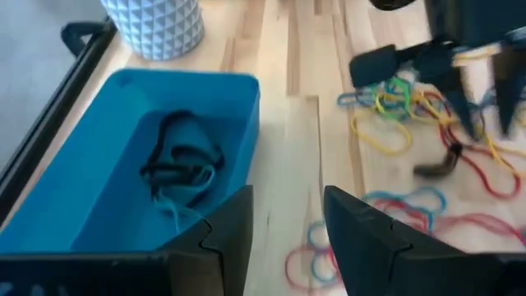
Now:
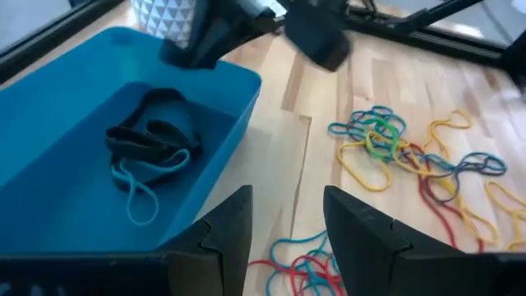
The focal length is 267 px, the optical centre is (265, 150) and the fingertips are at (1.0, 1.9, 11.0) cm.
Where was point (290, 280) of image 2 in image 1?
[331, 259]
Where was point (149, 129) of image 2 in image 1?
[173, 156]
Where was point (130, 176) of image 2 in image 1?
[170, 203]
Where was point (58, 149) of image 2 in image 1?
[107, 193]
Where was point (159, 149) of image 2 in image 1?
[186, 173]
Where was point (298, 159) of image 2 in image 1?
[315, 142]
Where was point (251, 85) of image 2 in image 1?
[250, 89]
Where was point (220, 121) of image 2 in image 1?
[232, 126]
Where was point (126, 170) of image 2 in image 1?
[165, 197]
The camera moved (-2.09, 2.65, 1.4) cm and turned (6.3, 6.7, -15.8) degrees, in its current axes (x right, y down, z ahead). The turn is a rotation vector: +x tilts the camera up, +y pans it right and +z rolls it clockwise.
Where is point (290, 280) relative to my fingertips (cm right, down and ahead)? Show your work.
In image 1: (331, 259)
Lens distortion: small
With the camera's turn undone = (331, 259) rotated by (-6.3, -6.7, 15.8) degrees = (264, 303)
Shift in x = 264 - 290 = -26 px
Pixels from centre = 264 - 265 = -1 px
Depth = (focal length * move right - pixels from centre * move ahead) / shift = (267 * (-2.09) - (-1) * 1.4) / (-26) = (-558.03 - (-1.4)) / (-26) = -556.63 / (-26) = 21.4 cm
Right of the camera = (x - centre x) * depth / focal length = (290 - 265) * 21.4 / 267 = 2.0 cm
Down from the camera = (y - centre y) * depth / focal length = (280 - 150) * 21.4 / 267 = 10.4 cm
Offset = (right, down, depth) - fingertips = (2.0, 10.4, 21.4) - (1.0, 1.9, 11.0) = (1.0, 8.5, 10.4) cm
Between the fingers? no
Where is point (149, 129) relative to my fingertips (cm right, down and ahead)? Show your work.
In image 1: (173, 156)
Lens distortion: small
With the camera's turn undone = (173, 156) rotated by (-6.3, -6.7, 15.8) degrees = (134, 155)
Shift in y = 155 - 129 = 26 px
Pixels from centre = 155 - 150 = 5 px
Depth = (focal length * move down - pixels from centre * move ahead) / shift = (267 * 2.65 - 5 * 1.4) / 26 = (707.55 - 7) / 26 = 700.55 / 26 = 26.9 cm
Right of the camera = (x - centre x) * depth / focal length = (149 - 265) * 26.9 / 267 = -11.7 cm
Down from the camera = (y - centre y) * depth / focal length = (129 - 150) * 26.9 / 267 = -2.1 cm
Offset = (right, down, depth) - fingertips = (-11.7, -2.1, 26.9) - (1.0, 1.9, 11.0) = (-12.7, -4.0, 15.9) cm
Between the fingers? no
